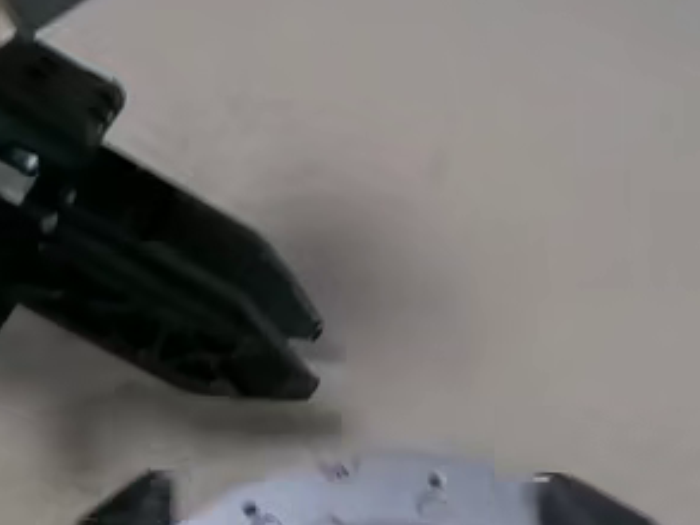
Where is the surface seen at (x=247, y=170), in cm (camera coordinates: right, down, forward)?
(-3.5, -3.1, 32.3)

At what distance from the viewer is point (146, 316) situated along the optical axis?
7.57 inches

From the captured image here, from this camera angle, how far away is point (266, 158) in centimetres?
33.2

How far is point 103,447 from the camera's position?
0.22m

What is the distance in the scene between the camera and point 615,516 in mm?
90

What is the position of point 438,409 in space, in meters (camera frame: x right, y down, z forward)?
(0.021, 0.036, 0.232)

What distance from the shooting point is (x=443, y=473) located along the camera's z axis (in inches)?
4.86

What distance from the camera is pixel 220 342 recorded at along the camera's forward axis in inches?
7.73

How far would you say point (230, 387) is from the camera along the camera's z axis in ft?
0.67

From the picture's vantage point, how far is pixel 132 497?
9.2 centimetres

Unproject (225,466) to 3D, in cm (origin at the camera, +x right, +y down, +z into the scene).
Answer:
(-2.9, 4.7, 21.4)

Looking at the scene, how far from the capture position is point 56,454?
8.53 inches
